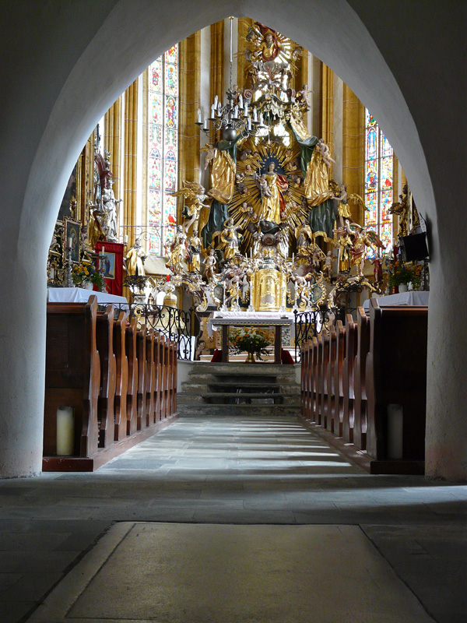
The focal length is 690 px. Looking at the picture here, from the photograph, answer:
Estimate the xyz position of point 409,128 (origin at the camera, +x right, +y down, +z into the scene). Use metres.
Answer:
(1.04, -1.08, 4.09)

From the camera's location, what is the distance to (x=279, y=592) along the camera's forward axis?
1.95 m

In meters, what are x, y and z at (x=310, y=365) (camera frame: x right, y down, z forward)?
(0.97, 0.68, 8.74)

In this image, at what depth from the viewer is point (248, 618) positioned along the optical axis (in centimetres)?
175

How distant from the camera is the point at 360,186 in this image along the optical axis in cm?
1906

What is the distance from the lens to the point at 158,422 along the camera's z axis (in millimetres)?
7438

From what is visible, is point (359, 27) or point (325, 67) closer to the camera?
point (359, 27)

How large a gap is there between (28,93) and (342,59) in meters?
2.12

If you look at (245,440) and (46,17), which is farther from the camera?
(245,440)

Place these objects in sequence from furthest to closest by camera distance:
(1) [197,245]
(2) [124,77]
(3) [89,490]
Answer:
(1) [197,245]
(2) [124,77]
(3) [89,490]

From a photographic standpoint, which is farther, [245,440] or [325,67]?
[325,67]

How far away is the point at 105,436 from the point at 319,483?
5.46ft

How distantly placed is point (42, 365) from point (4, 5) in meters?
1.98

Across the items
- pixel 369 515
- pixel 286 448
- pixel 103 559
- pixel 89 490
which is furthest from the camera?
pixel 286 448

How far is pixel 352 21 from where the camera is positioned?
161 inches

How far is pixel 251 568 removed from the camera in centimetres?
216

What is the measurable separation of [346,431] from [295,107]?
1521 centimetres

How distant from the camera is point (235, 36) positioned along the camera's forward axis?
19.7 meters

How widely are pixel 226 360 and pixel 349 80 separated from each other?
7939 mm

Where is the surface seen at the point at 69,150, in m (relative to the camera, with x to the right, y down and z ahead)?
(-1.03, -1.01, 4.34)

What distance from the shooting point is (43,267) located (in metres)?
4.23

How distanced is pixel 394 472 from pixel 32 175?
2.77 metres

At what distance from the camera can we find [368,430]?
4.63 metres
